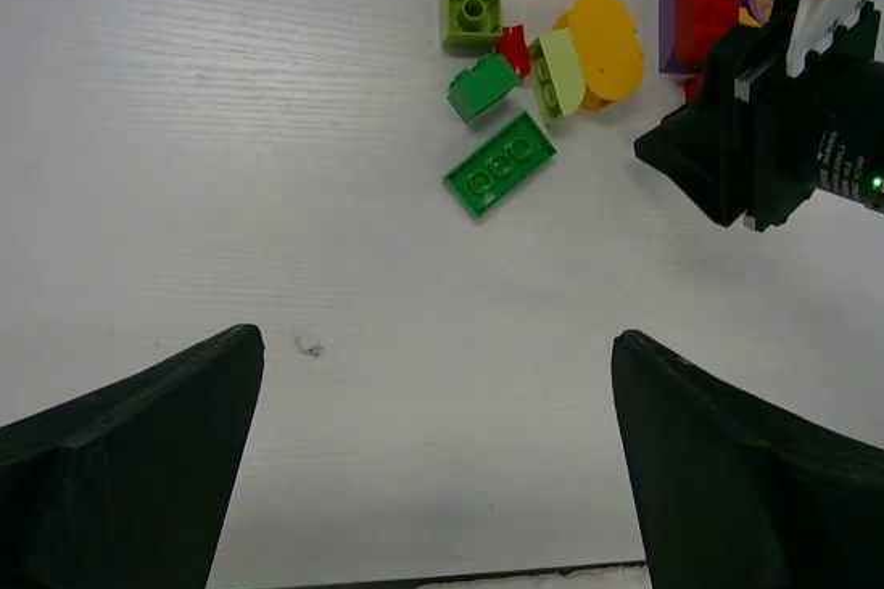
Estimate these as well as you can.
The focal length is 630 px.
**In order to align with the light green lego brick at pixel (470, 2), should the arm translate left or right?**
right

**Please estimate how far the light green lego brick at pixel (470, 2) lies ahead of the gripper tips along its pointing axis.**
25.6 cm

